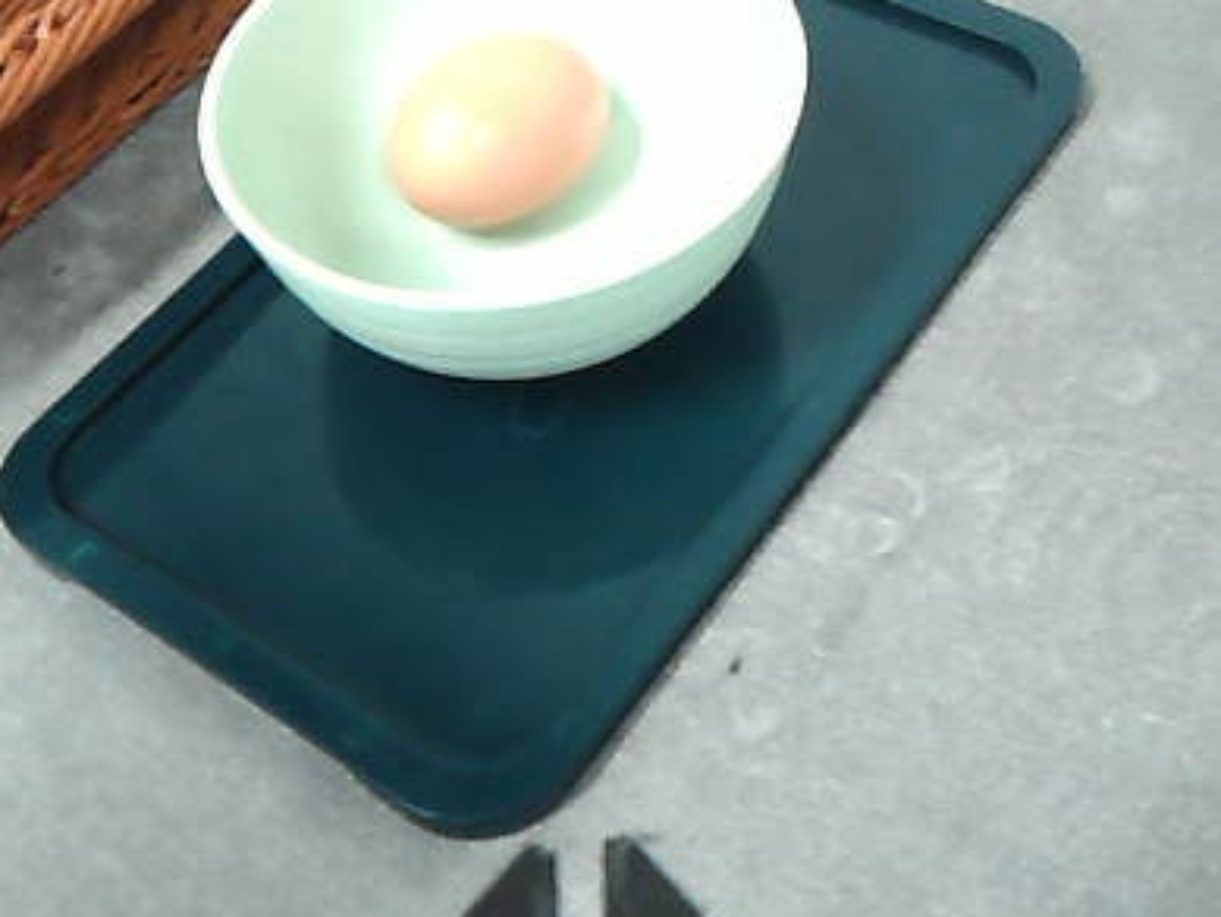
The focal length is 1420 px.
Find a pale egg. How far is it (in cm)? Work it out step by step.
Pixel: (497, 130)
Endpoints: (419, 209), (577, 51)
Span in pixels = sqrt((577 - 419)^2 + (209 - 51)^2) = 223 px
Actual span: about 5.4 cm
Depth = focal length * actual span / span in pixels = 1420 * 5.4 / 223 = 34.4 cm
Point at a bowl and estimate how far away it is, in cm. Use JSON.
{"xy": [663, 1], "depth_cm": 34.2}
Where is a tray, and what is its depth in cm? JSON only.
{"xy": [441, 569], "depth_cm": 31.5}
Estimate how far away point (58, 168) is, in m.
0.383
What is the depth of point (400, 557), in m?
0.318
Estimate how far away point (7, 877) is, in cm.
29.1
